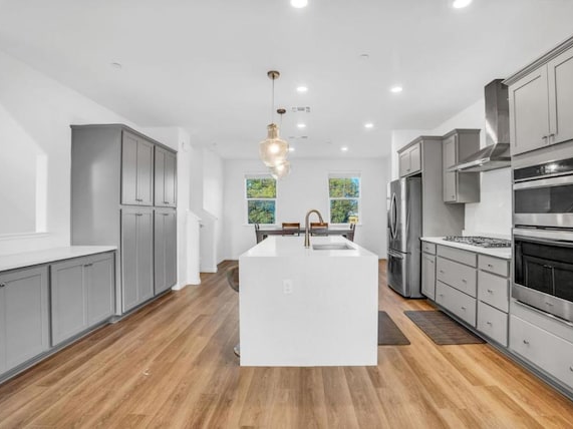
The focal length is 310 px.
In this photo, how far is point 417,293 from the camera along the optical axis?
4.31m

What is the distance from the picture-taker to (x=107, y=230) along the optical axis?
3.52 m

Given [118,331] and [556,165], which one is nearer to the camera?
[556,165]

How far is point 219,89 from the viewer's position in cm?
362

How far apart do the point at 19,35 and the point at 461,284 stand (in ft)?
15.0

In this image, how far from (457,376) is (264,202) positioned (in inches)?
251

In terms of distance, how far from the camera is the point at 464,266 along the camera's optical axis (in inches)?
123

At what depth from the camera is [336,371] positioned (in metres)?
2.35

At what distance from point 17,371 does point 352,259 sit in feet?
8.71

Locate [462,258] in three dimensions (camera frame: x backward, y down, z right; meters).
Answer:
(-3.18, 0.46, 1.85)

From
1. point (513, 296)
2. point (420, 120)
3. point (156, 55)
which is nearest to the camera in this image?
point (513, 296)

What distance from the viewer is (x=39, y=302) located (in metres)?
2.52

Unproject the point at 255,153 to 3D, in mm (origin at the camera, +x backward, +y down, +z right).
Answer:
(-7417, -1450, -734)

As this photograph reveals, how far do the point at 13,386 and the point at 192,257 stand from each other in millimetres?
3157

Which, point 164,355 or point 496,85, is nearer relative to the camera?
point 164,355

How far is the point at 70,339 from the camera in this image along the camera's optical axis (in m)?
2.90

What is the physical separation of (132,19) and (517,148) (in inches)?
122

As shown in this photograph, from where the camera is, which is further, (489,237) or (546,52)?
(489,237)

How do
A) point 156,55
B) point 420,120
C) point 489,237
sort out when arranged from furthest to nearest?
point 420,120, point 489,237, point 156,55

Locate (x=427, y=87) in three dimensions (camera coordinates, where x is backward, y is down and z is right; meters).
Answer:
(-3.47, -1.45, 1.62)

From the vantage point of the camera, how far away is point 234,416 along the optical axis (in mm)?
1847

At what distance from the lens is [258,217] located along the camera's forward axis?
816 centimetres

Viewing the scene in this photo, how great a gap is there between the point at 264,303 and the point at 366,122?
3.64 metres
